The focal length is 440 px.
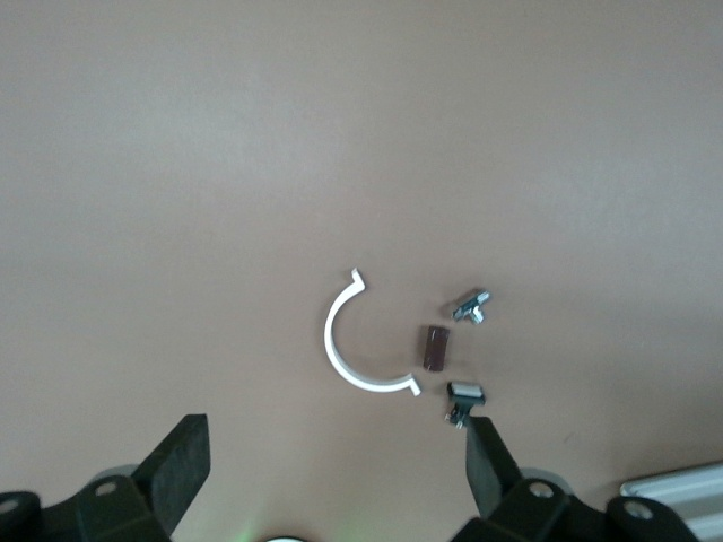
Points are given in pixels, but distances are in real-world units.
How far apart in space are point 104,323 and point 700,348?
87.2cm

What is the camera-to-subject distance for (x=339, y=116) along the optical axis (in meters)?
0.58

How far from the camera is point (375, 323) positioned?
0.63 m

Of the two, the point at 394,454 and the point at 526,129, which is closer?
the point at 526,129

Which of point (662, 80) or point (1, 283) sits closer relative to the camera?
point (662, 80)

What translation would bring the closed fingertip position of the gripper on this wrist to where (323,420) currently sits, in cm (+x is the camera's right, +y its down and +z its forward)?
(-5.2, 15.5, 49.0)

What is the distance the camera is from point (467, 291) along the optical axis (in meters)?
0.62

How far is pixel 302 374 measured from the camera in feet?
2.11

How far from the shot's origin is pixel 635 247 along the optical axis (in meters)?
0.61

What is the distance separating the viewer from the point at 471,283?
2.035ft

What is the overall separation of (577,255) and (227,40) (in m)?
0.56

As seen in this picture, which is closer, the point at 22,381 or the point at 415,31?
the point at 415,31

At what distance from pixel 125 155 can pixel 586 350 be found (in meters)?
0.71

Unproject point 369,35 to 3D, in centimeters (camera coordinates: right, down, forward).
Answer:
(0.6, -31.4, 56.9)

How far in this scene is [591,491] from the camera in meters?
0.67

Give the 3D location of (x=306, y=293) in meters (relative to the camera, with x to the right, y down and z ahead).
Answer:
(-0.083, 0.024, 0.624)

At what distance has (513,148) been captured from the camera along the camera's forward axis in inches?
23.24

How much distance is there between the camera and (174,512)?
123 mm

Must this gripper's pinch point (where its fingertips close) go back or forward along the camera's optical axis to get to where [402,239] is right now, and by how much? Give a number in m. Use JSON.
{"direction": "forward", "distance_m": 0.447}

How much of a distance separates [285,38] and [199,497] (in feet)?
2.24

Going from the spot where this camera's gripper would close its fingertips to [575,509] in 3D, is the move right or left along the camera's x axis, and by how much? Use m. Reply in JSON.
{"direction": "right", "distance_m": 0.060}

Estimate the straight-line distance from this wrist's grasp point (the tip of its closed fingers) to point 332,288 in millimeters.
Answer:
462

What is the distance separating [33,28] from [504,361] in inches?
30.78

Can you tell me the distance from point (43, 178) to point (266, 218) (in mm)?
313

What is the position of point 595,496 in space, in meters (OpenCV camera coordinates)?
(0.358, 0.342, 0.673)
